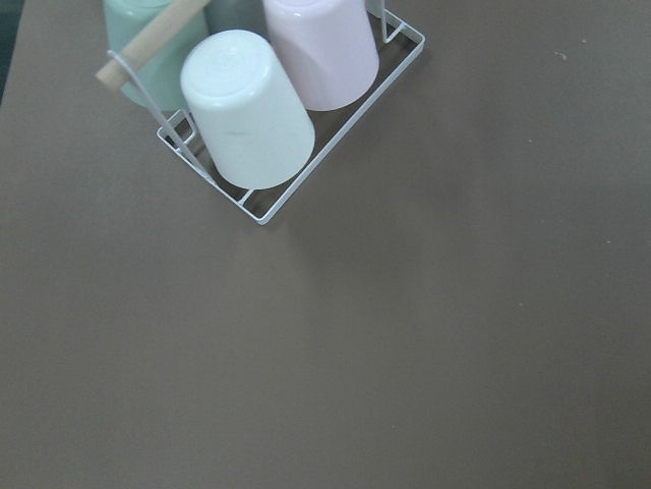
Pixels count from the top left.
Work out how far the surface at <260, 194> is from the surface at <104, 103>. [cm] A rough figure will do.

18

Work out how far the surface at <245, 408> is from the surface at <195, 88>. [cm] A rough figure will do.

25

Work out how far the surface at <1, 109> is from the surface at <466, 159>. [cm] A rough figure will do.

45

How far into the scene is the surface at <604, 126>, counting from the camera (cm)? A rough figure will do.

43

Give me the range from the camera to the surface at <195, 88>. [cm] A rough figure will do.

28

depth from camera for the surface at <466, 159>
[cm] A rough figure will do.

43

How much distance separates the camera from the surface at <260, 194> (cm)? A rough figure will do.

43

